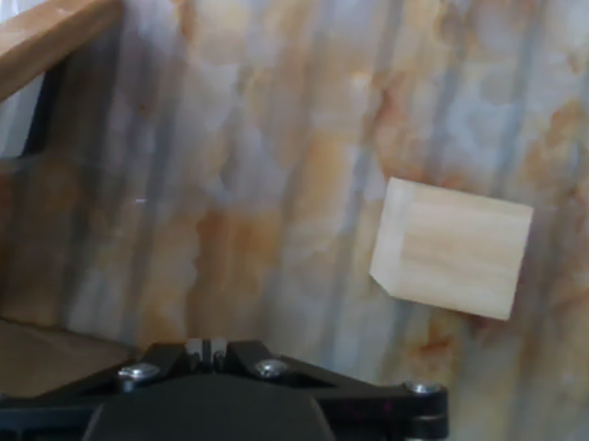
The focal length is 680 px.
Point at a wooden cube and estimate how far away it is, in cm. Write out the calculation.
Position in the image: (450, 242)
Opposite edges: (437, 306), (461, 192)
Apparent size = √((461 - 437)² + (306 - 192)²) = 116 px
Real size ≈ 5.9 cm
Depth = focal length · real size / apparent size = 680 · 5.9 / 116 = 34.6 cm
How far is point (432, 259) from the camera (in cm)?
34.5
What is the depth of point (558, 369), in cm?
40.3
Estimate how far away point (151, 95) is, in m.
0.402
